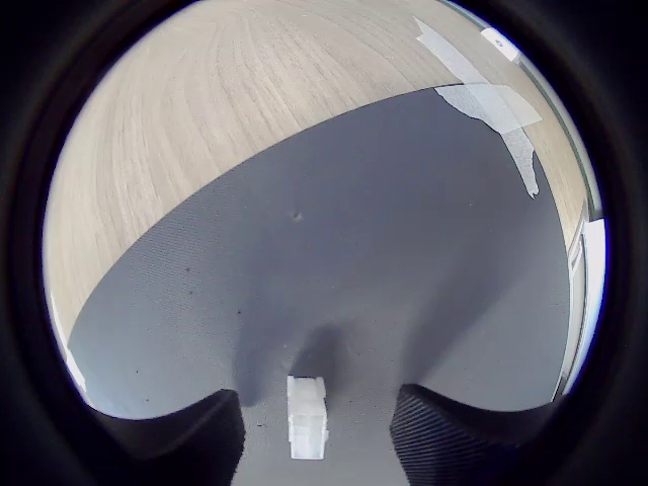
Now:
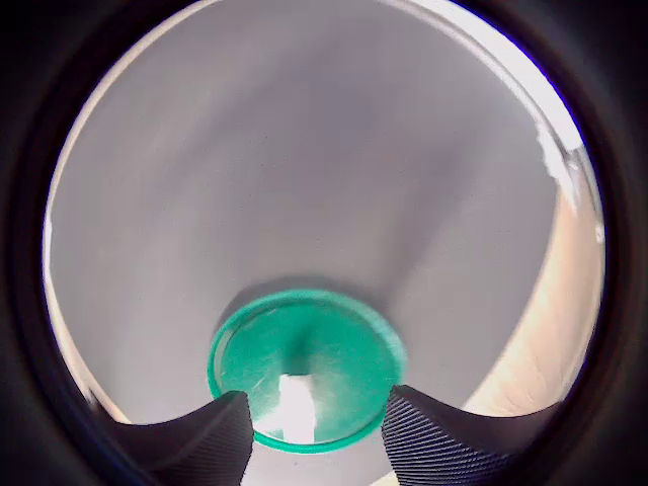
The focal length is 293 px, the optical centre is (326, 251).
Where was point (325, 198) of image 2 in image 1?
out of view
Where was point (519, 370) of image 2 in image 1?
out of view
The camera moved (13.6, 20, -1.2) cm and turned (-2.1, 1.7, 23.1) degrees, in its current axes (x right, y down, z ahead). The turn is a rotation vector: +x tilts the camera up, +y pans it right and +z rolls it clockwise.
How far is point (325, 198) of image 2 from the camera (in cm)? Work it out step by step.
Match in image 1: out of view, so can't triangulate
Estimated depth ≈ 10.9 cm
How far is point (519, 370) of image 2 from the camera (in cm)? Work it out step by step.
Match in image 1: out of view, so can't triangulate
Estimated depth ≈ 12.5 cm
